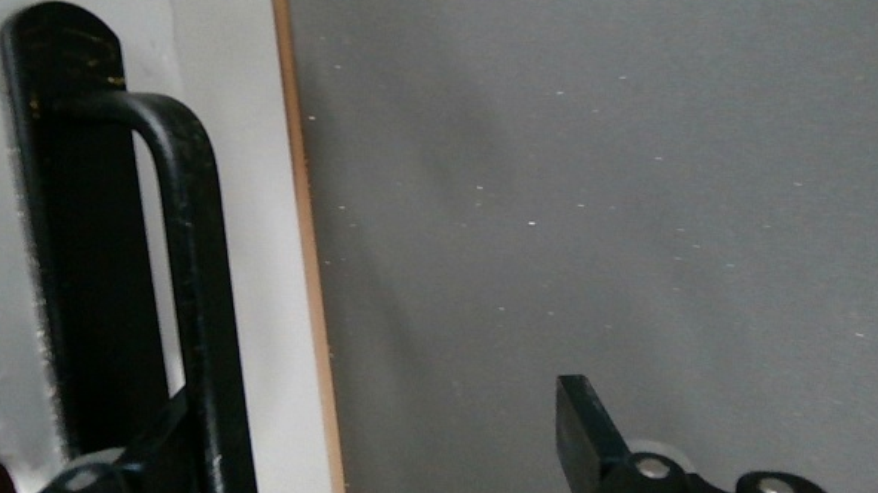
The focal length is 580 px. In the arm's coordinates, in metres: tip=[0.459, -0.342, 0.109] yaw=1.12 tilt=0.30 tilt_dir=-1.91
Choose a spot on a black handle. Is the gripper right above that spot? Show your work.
Black handle: at (187, 281)
Going straight down, the gripper lands at: (478, 297)
Error right in the image ≈ -0.023 m
Error up in the image ≈ 0.052 m
Image right, in the arm's axes = (cos(yaw), sin(yaw)) = (cos(1.12), sin(1.12)) = (0.436, 0.900)
Image up, in the arm's axes = (-sin(yaw), cos(yaw)) = (-0.900, 0.436)
Move = error right * image right + error up * image up = -0.023 * (0.436, 0.900) + 0.052 * (-0.900, 0.436) = (-0.057, 0.002) m
Goal = tip + move = (0.459, -0.342) + (-0.057, 0.002) = (0.402, -0.340) m
Length of the move = sqrt((-0.057)^2 + 0.002^2) = 0.057 m
Lined up (within 0.02 m)? 0.057 >= 0.02, so no
